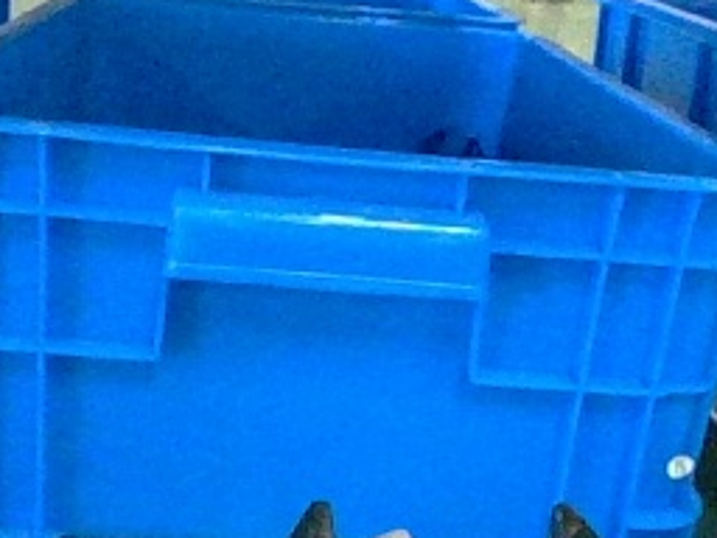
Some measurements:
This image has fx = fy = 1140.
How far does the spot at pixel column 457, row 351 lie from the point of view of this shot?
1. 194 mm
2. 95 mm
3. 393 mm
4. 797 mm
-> 3
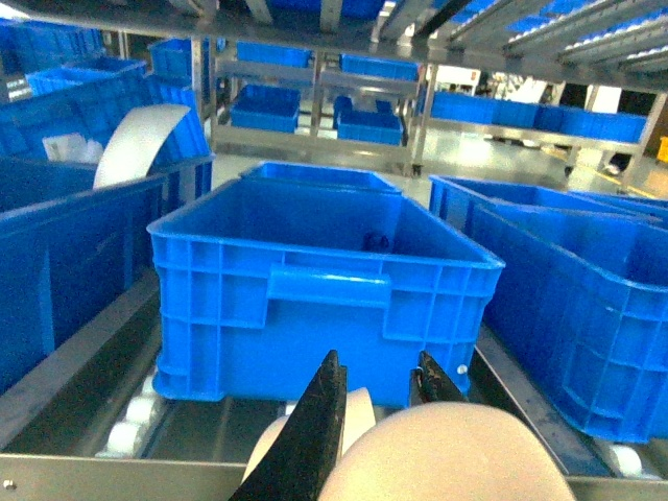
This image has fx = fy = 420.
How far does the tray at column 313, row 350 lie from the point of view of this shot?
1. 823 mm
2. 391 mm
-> 2
